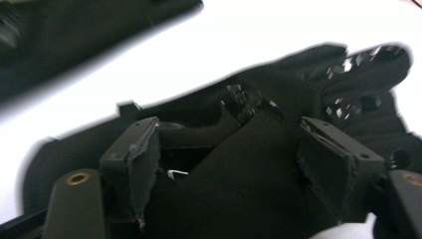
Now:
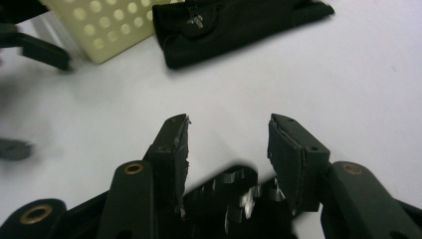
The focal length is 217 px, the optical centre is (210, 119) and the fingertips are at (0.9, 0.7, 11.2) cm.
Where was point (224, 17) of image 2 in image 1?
[51, 25]
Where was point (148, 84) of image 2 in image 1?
out of view
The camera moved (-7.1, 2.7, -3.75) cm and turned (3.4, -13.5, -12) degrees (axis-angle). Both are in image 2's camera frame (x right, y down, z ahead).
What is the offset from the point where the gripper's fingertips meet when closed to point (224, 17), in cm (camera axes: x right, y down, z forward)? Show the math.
Same point in image 1: (51, 25)
Lens distortion: small
Without the rotation = (51, 25) rotated by (-3.4, 13.5, 12) degrees = (139, 28)
Disparity in x = 139 - 224 = -85 px
Pixels from centre = 139 - 210 = -71 px
Depth = (focal length * move right - pixels from centre * move ahead) / disparity = (217 * (-7.1) - (-71) * (-3.75)) / (-85) = (-1540.7 - 266.25) / (-85) = -1806.95 / (-85) = 21.3 cm
Right of the camera = (x - centre x) * depth / focal length = (224 - 210) * 21.3 / 217 = 1.4 cm
Down from the camera = (y - centre y) * depth / focal length = (17 - 119) * 21.3 / 217 = -10.0 cm
Offset = (right, down, depth) - fingertips = (1.4, -10.0, 21.3) - (0.9, 0.7, 11.2) = (0.5, -10.7, 10.1) cm
If I closed now, would that point be between the fingertips? no
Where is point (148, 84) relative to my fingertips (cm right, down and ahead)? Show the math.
Same point in image 1: out of view, so can't triangulate
Depth: about 20.4 cm
Right of the camera = (x - centre x) * depth / focal length = (148 - 210) * 20.4 / 217 = -5.8 cm
Down from the camera = (y - centre y) * depth / focal length = (84 - 119) * 20.4 / 217 = -3.3 cm
Offset = (right, down, depth) - fingertips = (-5.8, -3.3, 20.4) - (0.9, 0.7, 11.2) = (-6.7, -4.0, 9.2) cm
If I closed now, would that point be between the fingertips? no
